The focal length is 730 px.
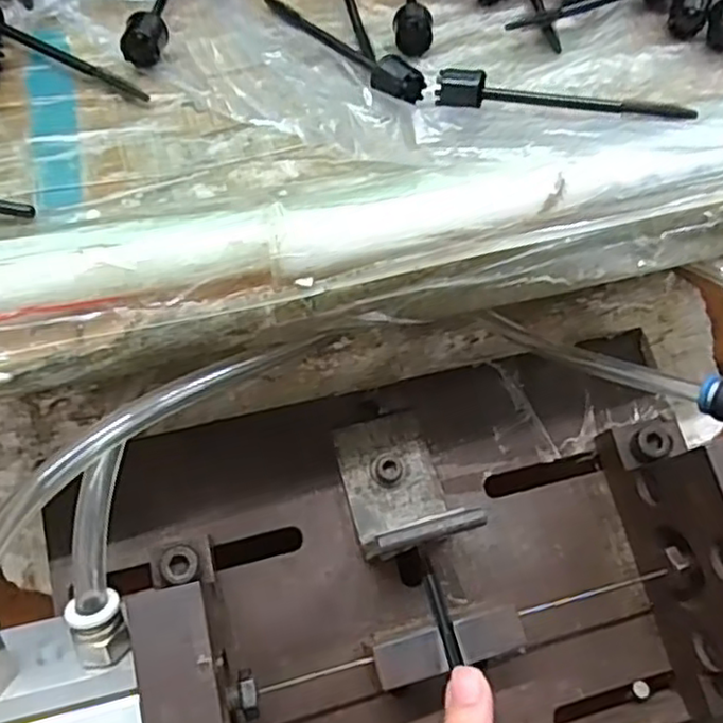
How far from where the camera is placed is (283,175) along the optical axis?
23.7cm

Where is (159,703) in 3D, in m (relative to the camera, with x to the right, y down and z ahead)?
(-0.051, 0.087, 0.185)

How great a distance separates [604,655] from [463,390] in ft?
0.366

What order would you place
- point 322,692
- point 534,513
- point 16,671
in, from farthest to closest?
point 534,513 → point 322,692 → point 16,671

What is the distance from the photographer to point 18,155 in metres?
0.243

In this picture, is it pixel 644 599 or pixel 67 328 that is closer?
pixel 67 328

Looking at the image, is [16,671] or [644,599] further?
[644,599]

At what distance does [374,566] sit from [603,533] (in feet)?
0.297

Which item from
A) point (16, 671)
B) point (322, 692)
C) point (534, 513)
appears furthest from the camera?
point (534, 513)

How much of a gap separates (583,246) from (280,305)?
97 mm

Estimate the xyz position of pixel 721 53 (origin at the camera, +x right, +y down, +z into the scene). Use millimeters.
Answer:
(144, -123, 288)

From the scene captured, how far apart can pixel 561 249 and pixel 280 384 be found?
0.129 meters

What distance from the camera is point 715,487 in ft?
0.727

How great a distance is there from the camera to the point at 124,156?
0.246 m

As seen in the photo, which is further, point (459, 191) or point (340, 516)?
point (340, 516)

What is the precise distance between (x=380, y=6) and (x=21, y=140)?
0.493 feet

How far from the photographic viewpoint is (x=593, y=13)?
301 millimetres

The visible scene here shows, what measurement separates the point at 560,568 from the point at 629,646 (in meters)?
0.037

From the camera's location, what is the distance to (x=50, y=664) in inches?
7.92

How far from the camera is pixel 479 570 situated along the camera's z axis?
0.891ft

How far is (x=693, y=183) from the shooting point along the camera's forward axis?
23.5 centimetres

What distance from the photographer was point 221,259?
20.0 cm

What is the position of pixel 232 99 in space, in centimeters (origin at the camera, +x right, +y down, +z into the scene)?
(-4.7, -9.5, 26.3)
